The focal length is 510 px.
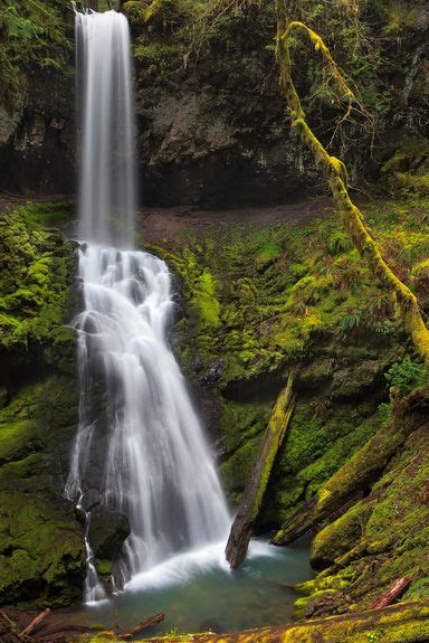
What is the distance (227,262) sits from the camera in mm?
12224

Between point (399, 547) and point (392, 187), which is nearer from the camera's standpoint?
point (399, 547)

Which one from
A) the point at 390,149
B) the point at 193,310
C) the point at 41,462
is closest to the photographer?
the point at 41,462

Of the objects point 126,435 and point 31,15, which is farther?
point 31,15

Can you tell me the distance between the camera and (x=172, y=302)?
10.8 metres

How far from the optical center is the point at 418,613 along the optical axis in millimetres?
3184

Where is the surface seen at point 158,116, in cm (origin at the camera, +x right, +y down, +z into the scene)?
(-149, -538, 1335)

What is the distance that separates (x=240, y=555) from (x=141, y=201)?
9.87 meters

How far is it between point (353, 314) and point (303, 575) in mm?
4311

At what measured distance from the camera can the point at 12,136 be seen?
12082mm

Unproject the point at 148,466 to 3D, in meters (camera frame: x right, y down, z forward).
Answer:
(-1.08, 2.36, 8.40)

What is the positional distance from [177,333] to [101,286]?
1.91 meters

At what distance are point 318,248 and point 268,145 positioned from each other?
3661 millimetres

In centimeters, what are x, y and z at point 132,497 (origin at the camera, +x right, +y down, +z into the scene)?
(-128, 272, 804)

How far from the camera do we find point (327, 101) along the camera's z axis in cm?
1203

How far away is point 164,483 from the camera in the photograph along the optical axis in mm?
8355

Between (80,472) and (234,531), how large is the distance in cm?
249

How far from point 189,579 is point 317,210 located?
30.3 feet

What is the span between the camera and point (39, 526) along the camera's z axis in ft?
22.2

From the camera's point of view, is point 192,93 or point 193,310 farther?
point 192,93

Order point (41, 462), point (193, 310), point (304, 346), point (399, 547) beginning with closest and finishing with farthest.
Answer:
point (399, 547)
point (41, 462)
point (304, 346)
point (193, 310)

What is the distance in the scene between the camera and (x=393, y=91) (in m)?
12.6

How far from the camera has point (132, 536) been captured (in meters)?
7.60
